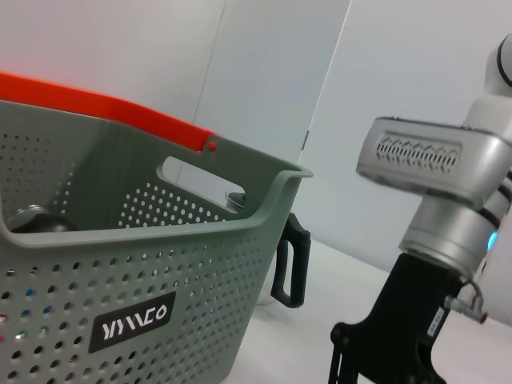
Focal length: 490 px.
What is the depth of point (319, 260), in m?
0.86
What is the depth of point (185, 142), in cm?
48.4
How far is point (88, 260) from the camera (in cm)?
22.4
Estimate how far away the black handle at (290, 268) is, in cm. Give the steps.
True size ≈ 10.4 cm
Opposite edges: (286, 306), (296, 218)
Apparent size = √((296 - 286)² + (306 - 218)²) = 89 px
Distance from the camera = focal length · true size / apparent size = 490 · 10.4 / 89 = 57.3 cm
